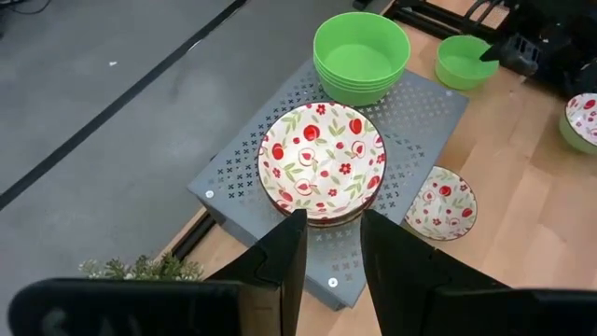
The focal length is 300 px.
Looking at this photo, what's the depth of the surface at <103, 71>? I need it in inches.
~69in
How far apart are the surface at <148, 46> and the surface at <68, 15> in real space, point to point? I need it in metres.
~0.67m
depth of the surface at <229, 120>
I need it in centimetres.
~161cm
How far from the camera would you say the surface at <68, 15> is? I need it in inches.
~78in
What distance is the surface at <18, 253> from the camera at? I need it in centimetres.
~129cm
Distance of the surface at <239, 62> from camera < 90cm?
No
